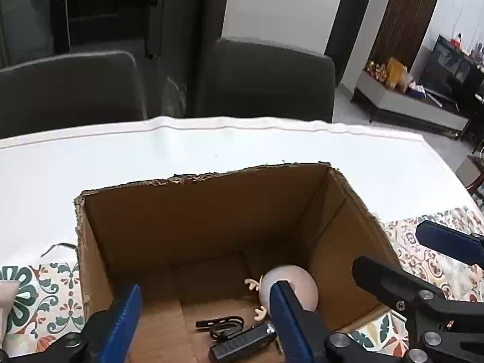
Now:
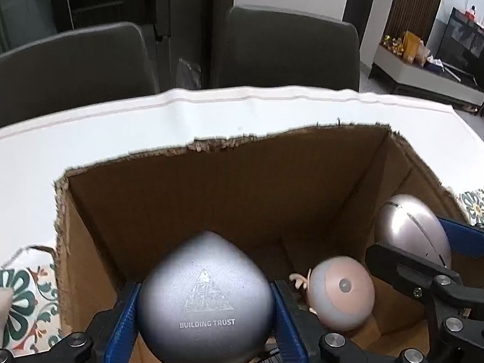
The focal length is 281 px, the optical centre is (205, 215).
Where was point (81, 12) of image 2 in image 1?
[77, 22]
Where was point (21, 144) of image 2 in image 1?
[22, 156]
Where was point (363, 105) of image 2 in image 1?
[331, 135]
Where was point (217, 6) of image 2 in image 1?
[206, 30]
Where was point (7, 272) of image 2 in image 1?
[11, 268]
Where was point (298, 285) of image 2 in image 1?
[251, 288]
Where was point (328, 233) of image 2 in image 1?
[283, 248]
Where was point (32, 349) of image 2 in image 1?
[32, 334]
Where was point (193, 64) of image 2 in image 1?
[179, 84]
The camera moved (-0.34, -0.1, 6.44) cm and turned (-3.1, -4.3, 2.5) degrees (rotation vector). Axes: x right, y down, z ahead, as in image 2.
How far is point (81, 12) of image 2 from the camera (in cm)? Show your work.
Match in image 1: (77, 22)
Lens distortion: too large to triangulate
Estimated depth ≈ 215.3 cm
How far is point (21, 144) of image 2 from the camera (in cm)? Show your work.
Match in image 1: (22, 156)
Lens distortion: too large to triangulate
Estimated depth ≈ 38.1 cm
